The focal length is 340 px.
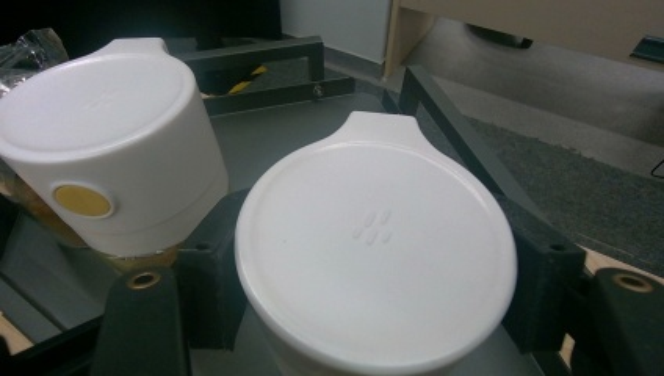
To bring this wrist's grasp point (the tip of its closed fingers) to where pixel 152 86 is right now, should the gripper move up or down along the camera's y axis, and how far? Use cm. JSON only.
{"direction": "up", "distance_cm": 3.8}

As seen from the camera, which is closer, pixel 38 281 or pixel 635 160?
pixel 38 281

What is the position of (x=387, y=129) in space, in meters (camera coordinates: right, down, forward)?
(0.018, -0.019, 0.107)

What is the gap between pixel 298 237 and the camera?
74 mm

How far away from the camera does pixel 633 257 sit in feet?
3.536

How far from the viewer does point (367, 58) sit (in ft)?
5.663

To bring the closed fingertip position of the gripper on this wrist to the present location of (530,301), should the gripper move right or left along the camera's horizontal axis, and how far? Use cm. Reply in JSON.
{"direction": "right", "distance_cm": 3.6}

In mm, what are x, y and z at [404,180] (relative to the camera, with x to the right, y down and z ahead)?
(18, -2, 86)

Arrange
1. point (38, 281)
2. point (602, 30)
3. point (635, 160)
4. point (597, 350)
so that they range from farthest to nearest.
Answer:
1. point (635, 160)
2. point (602, 30)
3. point (38, 281)
4. point (597, 350)

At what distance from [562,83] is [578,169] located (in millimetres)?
615

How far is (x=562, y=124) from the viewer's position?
59.16 inches

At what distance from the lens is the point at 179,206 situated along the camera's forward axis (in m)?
0.111

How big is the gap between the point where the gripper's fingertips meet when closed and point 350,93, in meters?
0.278

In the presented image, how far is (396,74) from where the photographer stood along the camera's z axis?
1.781m

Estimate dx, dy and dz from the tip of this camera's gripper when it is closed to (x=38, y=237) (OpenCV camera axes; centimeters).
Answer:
(-21.2, 2.8, 12.3)

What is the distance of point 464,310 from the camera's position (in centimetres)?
6.4

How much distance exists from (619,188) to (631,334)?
62.53 inches

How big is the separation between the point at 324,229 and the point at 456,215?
3.1 cm

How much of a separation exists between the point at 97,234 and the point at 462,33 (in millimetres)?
2300

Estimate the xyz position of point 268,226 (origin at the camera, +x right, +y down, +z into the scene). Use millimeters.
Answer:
(-14, 8, 75)

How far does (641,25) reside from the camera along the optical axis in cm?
109.9

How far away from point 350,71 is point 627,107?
1.320 meters

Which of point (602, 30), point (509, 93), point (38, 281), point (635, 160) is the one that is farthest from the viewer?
point (509, 93)

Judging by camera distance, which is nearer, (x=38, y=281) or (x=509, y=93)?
(x=38, y=281)

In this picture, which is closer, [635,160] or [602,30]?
[602,30]

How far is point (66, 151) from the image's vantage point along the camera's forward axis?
87 mm

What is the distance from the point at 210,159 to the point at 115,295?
5.7cm
